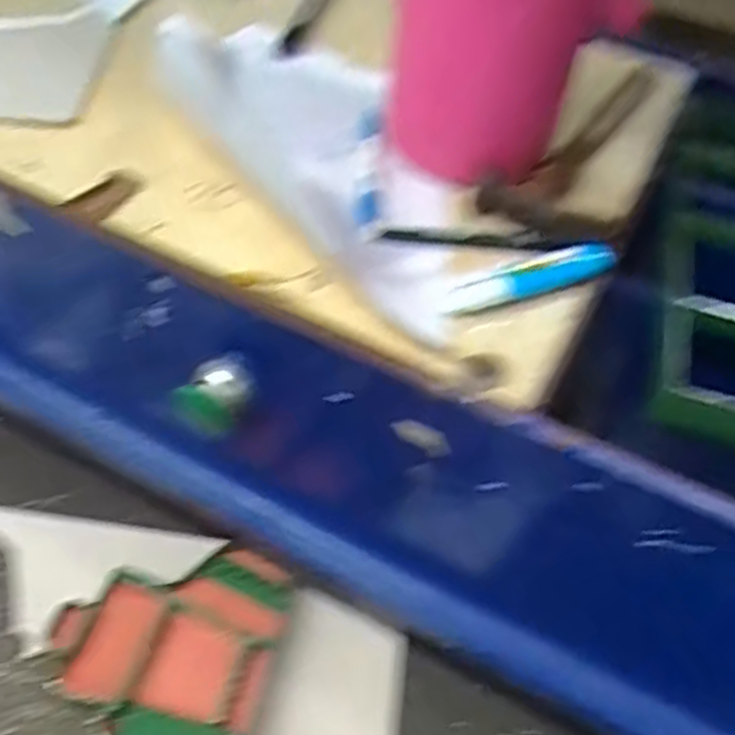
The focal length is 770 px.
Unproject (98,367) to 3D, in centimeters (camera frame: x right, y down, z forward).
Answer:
(-20.0, 0.0, 57.1)

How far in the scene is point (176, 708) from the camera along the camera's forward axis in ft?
1.830

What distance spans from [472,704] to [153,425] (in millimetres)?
326

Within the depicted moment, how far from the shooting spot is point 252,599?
2.016 feet

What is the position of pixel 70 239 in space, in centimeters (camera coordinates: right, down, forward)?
(-18.7, -8.1, 48.3)

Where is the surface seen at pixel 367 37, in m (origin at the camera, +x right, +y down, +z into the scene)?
(0.000, -0.295, 0.686)

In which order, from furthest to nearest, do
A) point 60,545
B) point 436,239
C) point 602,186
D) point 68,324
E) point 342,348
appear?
point 60,545, point 68,324, point 602,186, point 436,239, point 342,348

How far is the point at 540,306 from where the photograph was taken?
1.445 feet

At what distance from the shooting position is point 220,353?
471 mm

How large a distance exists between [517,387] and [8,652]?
471mm

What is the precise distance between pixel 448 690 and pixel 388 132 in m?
0.420

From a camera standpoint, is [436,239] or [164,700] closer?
[436,239]

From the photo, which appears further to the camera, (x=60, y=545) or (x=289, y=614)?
(x=60, y=545)

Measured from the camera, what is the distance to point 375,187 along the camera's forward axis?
0.481 meters

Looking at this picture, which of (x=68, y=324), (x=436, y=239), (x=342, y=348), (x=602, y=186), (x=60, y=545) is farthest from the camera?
(x=60, y=545)

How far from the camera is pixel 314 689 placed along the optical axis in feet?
1.881

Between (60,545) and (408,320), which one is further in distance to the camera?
(60,545)

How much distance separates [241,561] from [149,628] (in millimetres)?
87

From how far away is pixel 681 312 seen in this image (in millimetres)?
413

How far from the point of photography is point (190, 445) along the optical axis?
55.2 cm

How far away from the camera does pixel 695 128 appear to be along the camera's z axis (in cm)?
54.6

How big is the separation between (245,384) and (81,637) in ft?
0.910

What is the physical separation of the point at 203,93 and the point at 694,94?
371 millimetres
